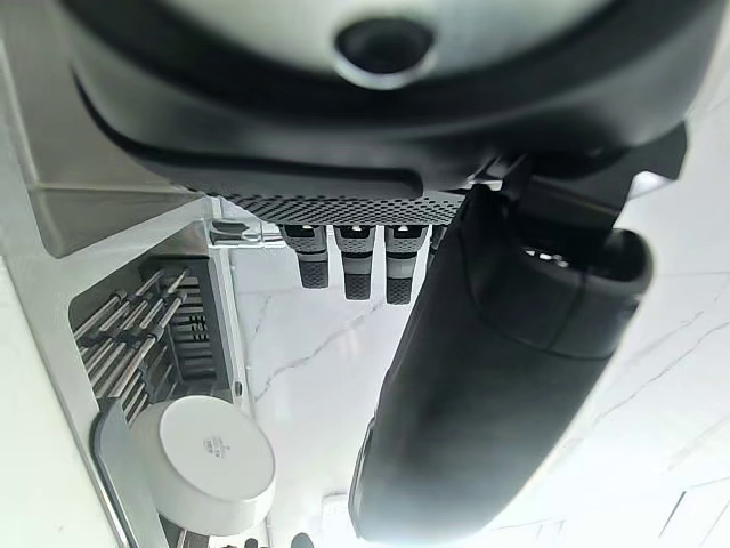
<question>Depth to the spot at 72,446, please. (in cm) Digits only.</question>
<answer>15.2</answer>
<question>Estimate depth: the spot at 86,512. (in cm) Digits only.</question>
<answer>15.6</answer>
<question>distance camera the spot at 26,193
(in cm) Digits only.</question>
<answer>13.4</answer>
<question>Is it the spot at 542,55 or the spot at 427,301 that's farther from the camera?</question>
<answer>spot at 427,301</answer>
